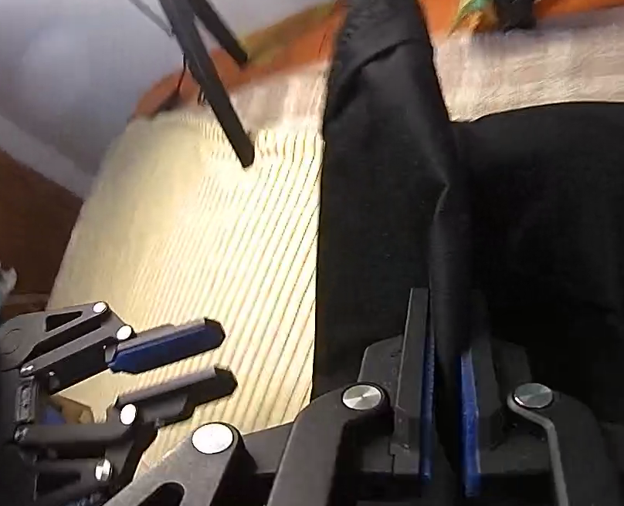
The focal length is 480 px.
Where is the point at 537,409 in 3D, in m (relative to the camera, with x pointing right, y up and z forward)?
(0.036, -0.027, 0.071)

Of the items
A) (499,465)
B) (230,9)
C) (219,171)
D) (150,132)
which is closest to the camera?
(499,465)

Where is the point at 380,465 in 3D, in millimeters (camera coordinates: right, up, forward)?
(9, -35, 72)

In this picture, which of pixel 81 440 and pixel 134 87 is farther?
pixel 134 87

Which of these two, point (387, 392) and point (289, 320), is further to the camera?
point (289, 320)

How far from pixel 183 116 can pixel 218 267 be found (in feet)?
0.754

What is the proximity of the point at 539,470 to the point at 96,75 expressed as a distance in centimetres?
80.5

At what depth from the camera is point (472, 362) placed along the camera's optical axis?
0.287ft

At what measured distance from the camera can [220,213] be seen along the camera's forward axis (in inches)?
13.57

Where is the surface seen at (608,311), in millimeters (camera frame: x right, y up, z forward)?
(89, -21, 126)

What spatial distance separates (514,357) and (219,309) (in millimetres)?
237

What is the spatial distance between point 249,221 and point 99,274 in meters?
0.278

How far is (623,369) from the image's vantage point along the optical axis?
0.117 meters

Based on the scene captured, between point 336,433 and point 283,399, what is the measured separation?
172 mm

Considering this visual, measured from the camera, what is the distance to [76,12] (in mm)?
521

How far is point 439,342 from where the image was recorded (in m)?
0.099

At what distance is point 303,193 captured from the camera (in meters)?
0.285

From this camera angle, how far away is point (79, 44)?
1.977 ft

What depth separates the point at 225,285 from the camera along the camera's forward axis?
0.306 m

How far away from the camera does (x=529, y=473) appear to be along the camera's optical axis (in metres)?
0.063

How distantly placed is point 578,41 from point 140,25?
0.501 m

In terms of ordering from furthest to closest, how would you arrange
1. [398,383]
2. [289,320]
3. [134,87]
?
[134,87] → [289,320] → [398,383]

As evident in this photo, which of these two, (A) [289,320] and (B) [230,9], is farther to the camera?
(B) [230,9]
